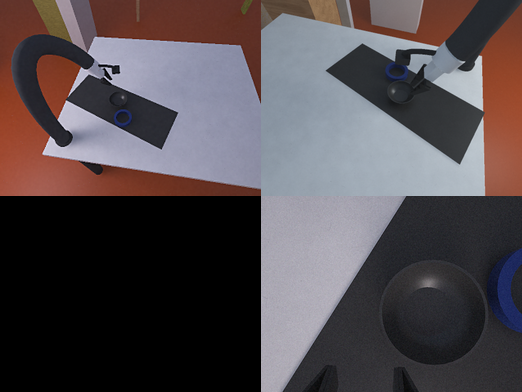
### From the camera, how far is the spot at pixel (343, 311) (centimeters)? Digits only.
23.5

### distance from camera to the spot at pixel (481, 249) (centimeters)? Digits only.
23.3

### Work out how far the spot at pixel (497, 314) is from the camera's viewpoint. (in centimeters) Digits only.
22.1

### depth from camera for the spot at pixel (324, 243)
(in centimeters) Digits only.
24.1

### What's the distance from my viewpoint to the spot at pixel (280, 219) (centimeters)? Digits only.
24.4

